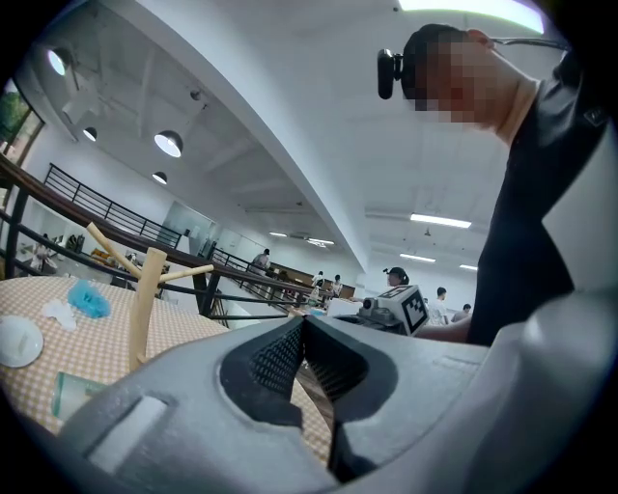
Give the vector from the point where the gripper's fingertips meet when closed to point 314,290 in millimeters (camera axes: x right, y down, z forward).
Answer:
(102, 483, 1498)

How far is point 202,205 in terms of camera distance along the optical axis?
519.8 centimetres

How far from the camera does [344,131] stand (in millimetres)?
2164

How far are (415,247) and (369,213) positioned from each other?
270.3 centimetres

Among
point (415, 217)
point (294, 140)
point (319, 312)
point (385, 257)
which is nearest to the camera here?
point (294, 140)

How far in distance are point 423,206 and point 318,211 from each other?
3.039 meters

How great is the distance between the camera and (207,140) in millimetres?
3094

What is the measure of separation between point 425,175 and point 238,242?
23.777 ft

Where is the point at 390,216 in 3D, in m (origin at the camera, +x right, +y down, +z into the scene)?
(2.457, -0.781, 3.787)

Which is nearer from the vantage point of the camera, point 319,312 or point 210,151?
point 319,312

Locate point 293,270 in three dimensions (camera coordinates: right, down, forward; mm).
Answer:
(-548, 1272, 6807)

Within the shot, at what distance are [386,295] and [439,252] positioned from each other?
21.269 ft

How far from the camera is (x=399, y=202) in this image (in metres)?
3.348

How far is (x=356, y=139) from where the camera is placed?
2.260 m

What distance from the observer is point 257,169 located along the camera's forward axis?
12.912ft

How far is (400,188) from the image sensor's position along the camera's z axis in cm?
293.7

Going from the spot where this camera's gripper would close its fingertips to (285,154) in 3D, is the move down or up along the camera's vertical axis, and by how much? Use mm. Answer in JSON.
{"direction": "up", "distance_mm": 931}

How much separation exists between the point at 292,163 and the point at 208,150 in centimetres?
403.1

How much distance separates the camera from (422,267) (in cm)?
488.0

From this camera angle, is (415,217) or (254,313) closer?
(415,217)

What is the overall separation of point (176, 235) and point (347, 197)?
6.476 metres

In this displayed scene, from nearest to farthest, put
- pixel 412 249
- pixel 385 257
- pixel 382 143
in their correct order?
pixel 382 143 < pixel 412 249 < pixel 385 257

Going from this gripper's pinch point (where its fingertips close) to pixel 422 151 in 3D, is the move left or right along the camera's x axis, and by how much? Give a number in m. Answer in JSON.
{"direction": "right", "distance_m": 2.098}

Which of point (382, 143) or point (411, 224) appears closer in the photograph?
point (382, 143)

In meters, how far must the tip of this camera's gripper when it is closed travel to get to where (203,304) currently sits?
1.160

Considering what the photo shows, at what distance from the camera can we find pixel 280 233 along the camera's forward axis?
7.237 m

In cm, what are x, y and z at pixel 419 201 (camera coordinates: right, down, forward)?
(287.5, -107.1, 302.6)
